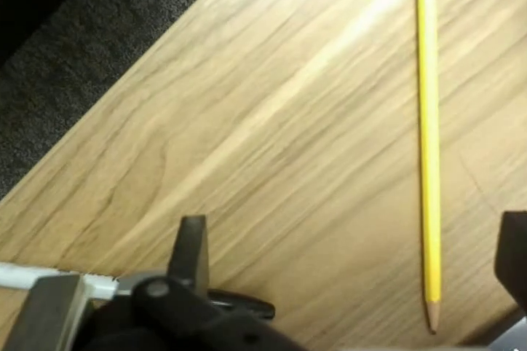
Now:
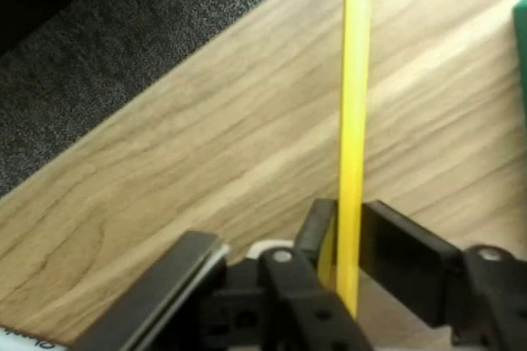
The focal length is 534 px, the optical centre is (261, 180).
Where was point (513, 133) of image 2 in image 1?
out of view
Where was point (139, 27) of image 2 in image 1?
[121, 30]
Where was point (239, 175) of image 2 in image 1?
[289, 77]
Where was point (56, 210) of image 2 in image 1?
[115, 141]
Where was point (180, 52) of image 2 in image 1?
hidden
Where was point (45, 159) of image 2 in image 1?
hidden
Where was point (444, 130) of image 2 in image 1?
out of view
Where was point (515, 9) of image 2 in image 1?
out of view
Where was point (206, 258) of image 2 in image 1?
moved
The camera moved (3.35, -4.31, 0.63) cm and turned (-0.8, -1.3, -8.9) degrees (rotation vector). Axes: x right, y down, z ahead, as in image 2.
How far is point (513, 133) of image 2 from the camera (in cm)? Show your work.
Same point in image 1: out of view, so can't triangulate
Estimated depth: about 21.1 cm
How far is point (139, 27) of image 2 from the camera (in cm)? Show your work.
Same point in image 1: (121, 30)
Lens distortion: small
With the camera's turn undone = (121, 30) rotated by (0.8, 1.3, 8.9) degrees = (159, 4)
Parallax in y = 4 - 27 = -23 px
Pixels from centre = 4 - 180 = -176 px
Depth = (focal length * move down - pixels from centre * move ahead) / parallax = (534 * (-4.31) - (-176) * 0.63) / (-23) = (-2301.54 - (-110.88)) / (-23) = -2190.66 / (-23) = 95.2 cm
